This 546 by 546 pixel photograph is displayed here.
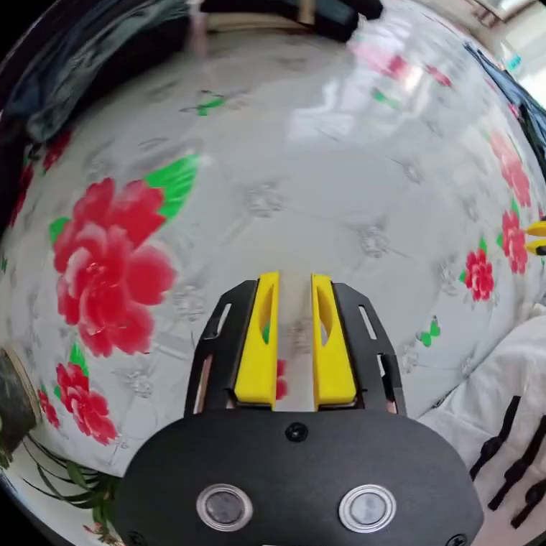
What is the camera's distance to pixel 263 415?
50 mm

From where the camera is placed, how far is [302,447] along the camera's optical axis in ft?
0.135

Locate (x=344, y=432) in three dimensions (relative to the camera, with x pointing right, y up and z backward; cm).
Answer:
(1.8, -4.4, -4.3)

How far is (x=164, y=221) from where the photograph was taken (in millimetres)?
130

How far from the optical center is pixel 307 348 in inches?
5.18

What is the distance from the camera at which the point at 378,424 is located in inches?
1.67

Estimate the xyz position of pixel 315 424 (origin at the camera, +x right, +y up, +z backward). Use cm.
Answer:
(1.1, -4.2, -4.6)

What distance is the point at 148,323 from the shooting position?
12.8 centimetres

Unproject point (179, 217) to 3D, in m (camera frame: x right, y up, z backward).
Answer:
(-0.065, 0.038, -0.131)

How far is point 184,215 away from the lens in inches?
5.15

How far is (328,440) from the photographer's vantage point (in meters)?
0.042

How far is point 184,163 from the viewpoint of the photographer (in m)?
0.133
